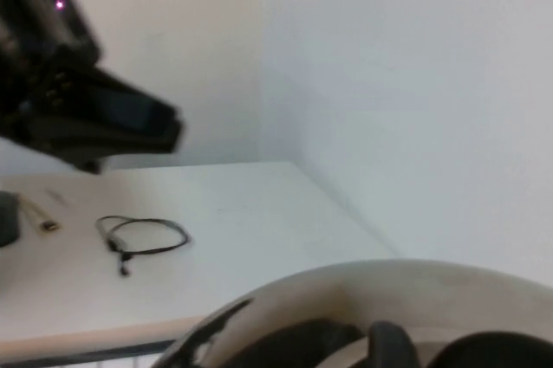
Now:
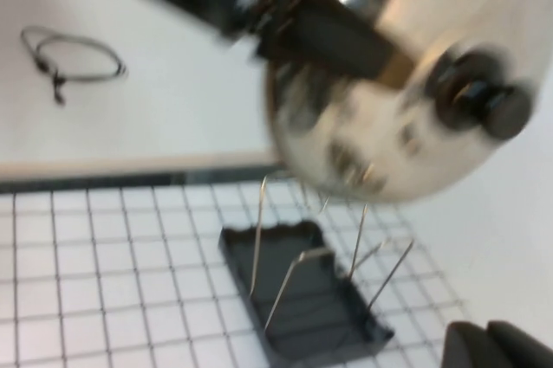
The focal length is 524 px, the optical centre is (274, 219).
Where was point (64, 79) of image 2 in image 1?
[131, 254]
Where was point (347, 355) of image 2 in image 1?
out of view
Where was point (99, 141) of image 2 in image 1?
[157, 305]
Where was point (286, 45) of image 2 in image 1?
moved
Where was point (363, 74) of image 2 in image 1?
moved
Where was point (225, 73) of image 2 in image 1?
[288, 229]
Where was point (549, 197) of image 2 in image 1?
out of view
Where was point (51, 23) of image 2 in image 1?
[126, 211]
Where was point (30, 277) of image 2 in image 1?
out of view
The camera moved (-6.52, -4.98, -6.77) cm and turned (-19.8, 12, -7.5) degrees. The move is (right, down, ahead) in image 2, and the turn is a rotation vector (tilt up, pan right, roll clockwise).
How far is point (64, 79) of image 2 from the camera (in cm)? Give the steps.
Match in image 1: (131, 254)
Lens distortion: small
Without the rotation = (131, 254) rotated by (19.8, -12, 7.5) degrees = (2, 33)
Shift in x = 2 - 64 = -62 px
Pixels from centre = 2 - 274 = -272 px
Depth = (focal length * move right - pixels from centre * move ahead) / shift = (524 * (-6.52) - (-272) * (-6.77)) / (-62) = (-3416.48 - 1841.44) / (-62) = -5257.92 / (-62) = 84.8 cm
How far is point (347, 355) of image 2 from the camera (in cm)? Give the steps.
Match in image 1: out of view, so can't triangulate
Depth ~ 58.0 cm
